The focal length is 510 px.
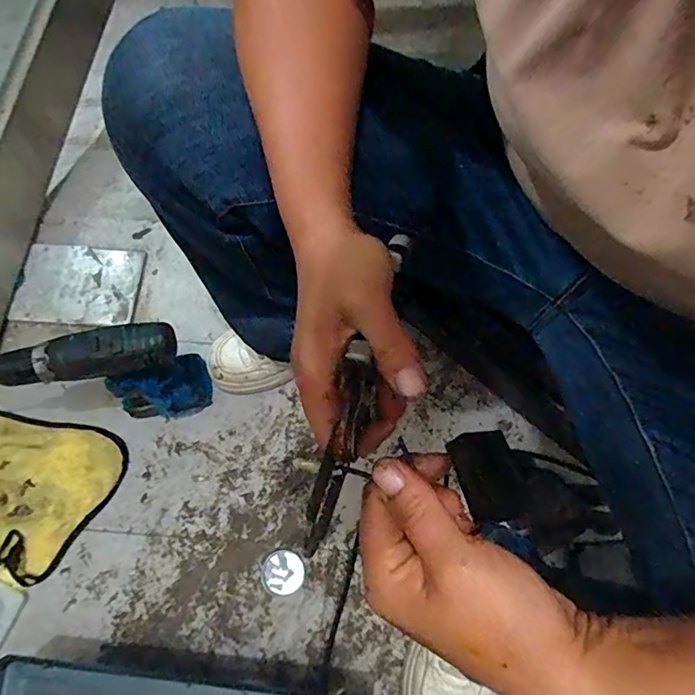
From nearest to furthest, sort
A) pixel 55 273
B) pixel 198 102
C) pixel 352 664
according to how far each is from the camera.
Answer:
pixel 198 102
pixel 352 664
pixel 55 273

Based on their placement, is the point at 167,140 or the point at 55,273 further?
the point at 55,273

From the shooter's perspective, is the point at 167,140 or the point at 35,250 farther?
the point at 35,250

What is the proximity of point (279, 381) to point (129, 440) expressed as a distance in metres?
0.23

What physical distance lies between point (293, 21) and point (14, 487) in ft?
2.35

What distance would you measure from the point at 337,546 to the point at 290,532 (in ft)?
0.21

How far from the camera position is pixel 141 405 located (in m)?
0.70

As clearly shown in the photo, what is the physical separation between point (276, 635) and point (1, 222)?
0.74 meters

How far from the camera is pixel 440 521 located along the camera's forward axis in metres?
0.20

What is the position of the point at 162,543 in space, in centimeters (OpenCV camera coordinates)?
(-24.7, 26.2, 68.4)

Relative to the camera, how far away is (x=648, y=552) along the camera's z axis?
340mm

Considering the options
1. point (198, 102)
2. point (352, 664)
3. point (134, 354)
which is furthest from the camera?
point (352, 664)

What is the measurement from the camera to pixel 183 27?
342 mm

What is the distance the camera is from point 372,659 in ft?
2.06

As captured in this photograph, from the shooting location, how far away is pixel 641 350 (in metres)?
0.38

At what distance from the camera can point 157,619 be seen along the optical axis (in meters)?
0.65

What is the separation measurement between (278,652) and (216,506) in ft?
0.64

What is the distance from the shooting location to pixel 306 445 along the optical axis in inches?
28.16

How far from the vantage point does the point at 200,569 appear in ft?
2.20

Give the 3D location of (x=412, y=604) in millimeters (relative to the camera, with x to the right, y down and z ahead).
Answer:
(26, 102, 202)

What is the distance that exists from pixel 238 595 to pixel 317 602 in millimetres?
103

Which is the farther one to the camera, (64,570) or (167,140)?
(64,570)

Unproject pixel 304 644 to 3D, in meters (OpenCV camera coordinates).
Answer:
(-0.053, 0.371, 0.638)
